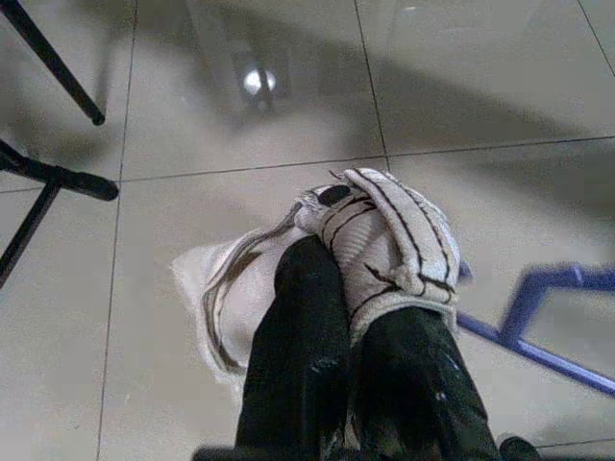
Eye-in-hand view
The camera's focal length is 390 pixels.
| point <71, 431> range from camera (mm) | 685 |
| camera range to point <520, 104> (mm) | 900 |
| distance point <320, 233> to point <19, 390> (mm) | 869 |
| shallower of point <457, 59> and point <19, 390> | point <19, 390> |
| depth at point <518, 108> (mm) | 897 |
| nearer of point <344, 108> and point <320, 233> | point <320, 233> |
